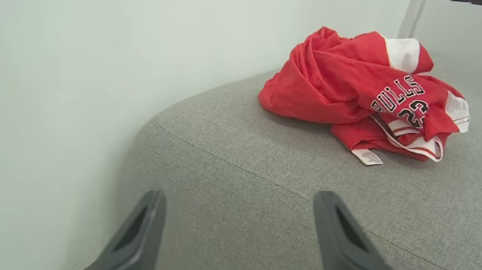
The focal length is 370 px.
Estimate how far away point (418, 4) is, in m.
1.469
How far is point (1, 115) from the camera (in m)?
0.399
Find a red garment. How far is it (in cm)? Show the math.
Location: (351, 82)
Endpoints: (272, 77), (467, 106)
Size in the image = √((467 - 272)² + (106 - 77)²) = 197 px
Real size ≈ 22.8 cm
Depth = focal length × real size / size in the image = 370 × 22.8 / 197 = 42.8 cm
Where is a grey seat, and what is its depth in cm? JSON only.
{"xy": [460, 217], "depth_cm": 38.1}
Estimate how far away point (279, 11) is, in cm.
75.8
